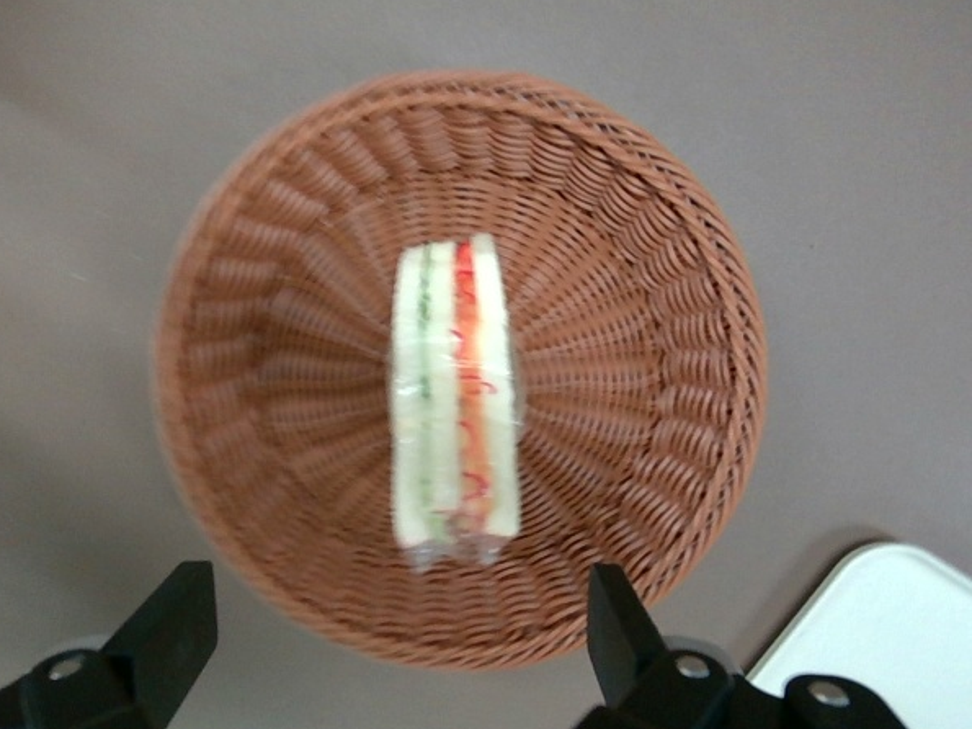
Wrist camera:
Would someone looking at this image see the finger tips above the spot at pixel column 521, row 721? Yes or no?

yes

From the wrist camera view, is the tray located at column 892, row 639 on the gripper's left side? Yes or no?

no

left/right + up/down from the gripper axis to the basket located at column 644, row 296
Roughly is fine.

right by 11 cm; up by 6 cm

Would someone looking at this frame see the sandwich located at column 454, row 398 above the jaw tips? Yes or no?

yes

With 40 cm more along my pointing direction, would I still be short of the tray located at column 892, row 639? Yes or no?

no

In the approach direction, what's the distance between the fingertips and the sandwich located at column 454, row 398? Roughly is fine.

9 cm

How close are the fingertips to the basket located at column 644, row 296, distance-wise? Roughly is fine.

22 cm

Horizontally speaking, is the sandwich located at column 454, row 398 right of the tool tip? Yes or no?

yes

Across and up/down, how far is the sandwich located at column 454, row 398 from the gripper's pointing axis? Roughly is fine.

right by 1 cm; up by 3 cm

